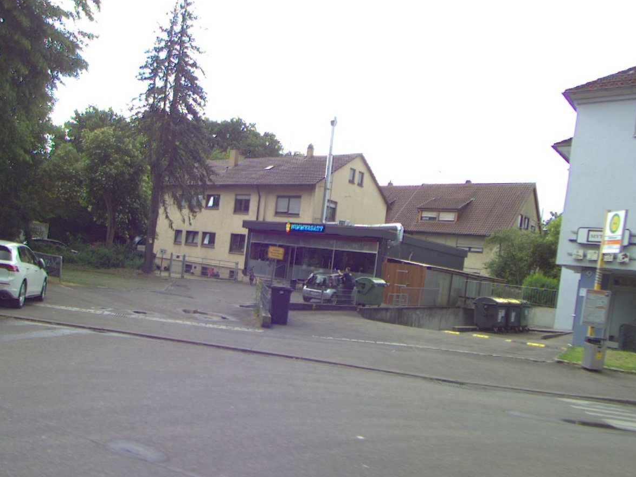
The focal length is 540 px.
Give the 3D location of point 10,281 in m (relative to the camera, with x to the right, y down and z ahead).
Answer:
(-6.52, 0.84, 10.61)

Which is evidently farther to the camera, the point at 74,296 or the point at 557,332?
the point at 557,332

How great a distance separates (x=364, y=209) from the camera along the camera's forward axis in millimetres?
39527

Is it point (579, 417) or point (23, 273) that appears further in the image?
point (23, 273)

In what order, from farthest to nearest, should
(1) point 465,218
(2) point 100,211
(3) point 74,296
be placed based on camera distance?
(1) point 465,218 → (2) point 100,211 → (3) point 74,296

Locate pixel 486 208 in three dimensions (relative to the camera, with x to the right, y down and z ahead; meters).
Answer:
(15.64, -2.61, 53.67)

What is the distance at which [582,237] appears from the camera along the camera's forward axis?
65.4 feet

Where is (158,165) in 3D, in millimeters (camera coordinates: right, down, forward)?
(-8779, -3916, 28951)

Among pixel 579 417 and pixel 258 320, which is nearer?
pixel 579 417

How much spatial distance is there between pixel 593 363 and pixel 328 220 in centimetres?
2385

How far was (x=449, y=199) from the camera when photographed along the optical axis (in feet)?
187

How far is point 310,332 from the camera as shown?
552 inches

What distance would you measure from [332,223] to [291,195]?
359 cm

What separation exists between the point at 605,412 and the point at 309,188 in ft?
88.0

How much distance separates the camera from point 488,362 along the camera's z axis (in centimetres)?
1263

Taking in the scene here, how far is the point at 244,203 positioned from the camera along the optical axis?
38.2 meters

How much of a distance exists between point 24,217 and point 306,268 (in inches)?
660

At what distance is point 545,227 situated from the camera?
48465 mm

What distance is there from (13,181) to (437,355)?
28.0 meters

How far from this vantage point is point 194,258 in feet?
132

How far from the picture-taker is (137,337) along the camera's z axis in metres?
10.1

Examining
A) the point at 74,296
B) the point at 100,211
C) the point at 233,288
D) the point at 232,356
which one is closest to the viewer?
the point at 232,356

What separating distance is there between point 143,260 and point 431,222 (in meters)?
32.1
